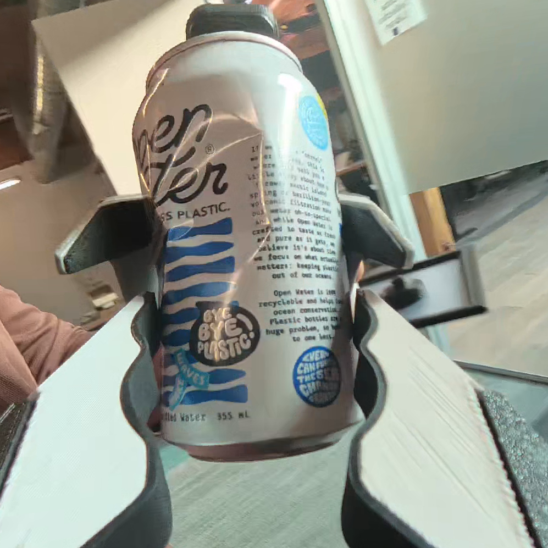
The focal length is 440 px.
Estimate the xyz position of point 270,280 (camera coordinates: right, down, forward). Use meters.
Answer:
(-0.001, 0.003, 0.120)

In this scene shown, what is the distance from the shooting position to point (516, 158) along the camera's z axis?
169.6cm

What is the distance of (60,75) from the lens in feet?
7.868

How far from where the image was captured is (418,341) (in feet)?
0.360

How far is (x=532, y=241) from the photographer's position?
11.857ft

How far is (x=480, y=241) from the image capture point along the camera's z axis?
4126mm

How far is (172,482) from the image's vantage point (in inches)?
88.71

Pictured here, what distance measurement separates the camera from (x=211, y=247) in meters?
0.124

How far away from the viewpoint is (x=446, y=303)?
580mm

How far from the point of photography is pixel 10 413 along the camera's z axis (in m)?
0.082
